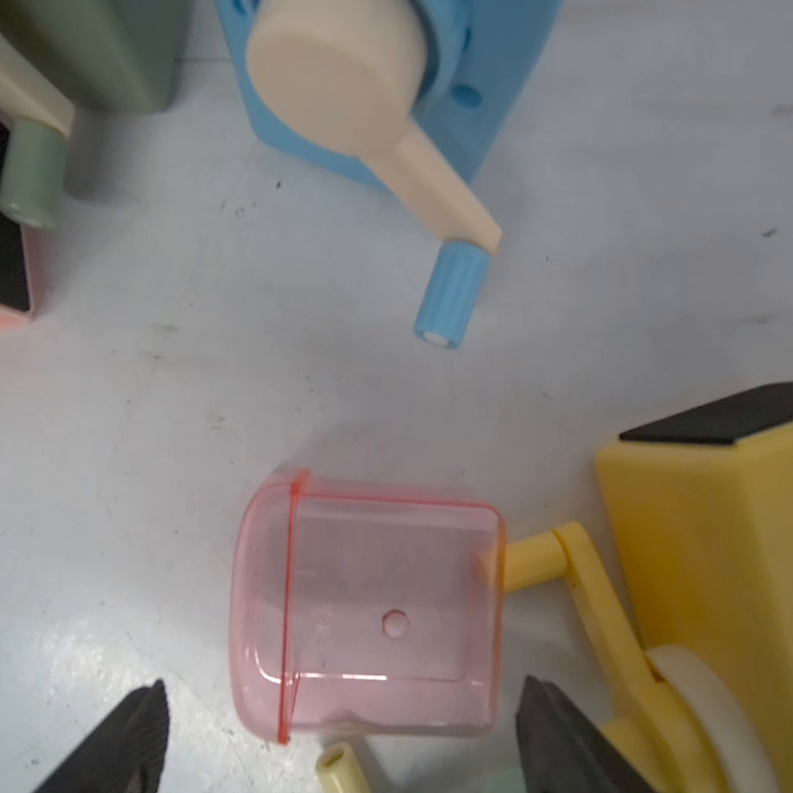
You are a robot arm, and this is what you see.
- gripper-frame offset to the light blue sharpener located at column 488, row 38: right by 2.2 centimeters, up by 10.5 centimeters, forward by 2.8 centimeters
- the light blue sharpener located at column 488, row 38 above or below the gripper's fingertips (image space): above
